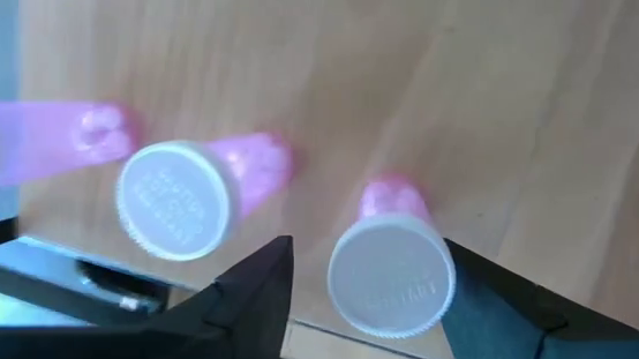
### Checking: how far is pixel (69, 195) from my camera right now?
16.2 centimeters

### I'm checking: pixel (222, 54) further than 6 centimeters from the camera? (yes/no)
yes

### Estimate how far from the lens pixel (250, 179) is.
10.8 centimeters

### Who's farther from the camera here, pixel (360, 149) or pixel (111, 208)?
pixel (111, 208)

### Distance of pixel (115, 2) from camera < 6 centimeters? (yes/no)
no

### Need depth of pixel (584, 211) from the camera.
25.6 centimeters

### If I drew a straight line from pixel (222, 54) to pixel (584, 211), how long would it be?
26.3 centimeters

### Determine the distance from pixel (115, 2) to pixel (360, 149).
10.4 centimeters

